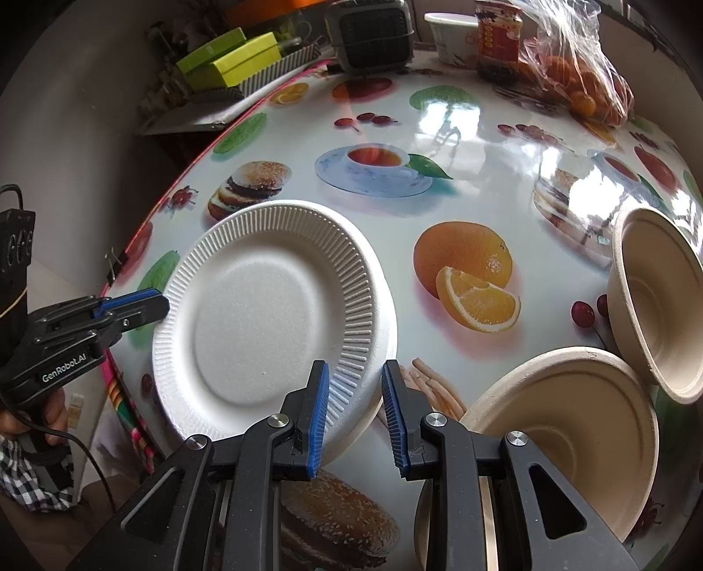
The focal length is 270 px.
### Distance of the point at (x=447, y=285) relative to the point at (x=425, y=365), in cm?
5 cm

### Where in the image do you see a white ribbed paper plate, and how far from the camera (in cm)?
(x=263, y=307), 16 cm

